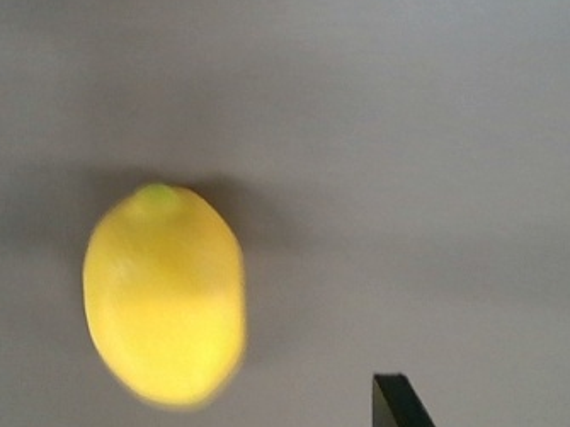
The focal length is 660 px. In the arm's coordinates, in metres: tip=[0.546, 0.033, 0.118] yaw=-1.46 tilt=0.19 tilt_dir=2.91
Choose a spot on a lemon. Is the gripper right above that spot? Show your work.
Lemon: pixel (162, 273)
Going straight down, the gripper lands at: (203, 250)
Error right in the image ~ -0.014 m
Error up in the image ~ -0.005 m
Image right, in the arm's axes = (cos(yaw), sin(yaw)) = (cos(-1.46), sin(-1.46)) = (0.111, -0.994)
Image up, in the arm's axes = (-sin(yaw), cos(yaw)) = (0.994, 0.111)
Move = error right * image right + error up * image up = -0.014 * (0.111, -0.994) + (-0.005) * (0.994, 0.111) = (-0.007, 0.013) m
New position = tip + move = (0.546, 0.033) + (-0.007, 0.013) = (0.539, 0.046) m
Distance to move = sqrt((-0.007)**2 + 0.013**2) = 0.015 m
Lined up (within 0.02 m)? 0.015 < 0.02, so yes
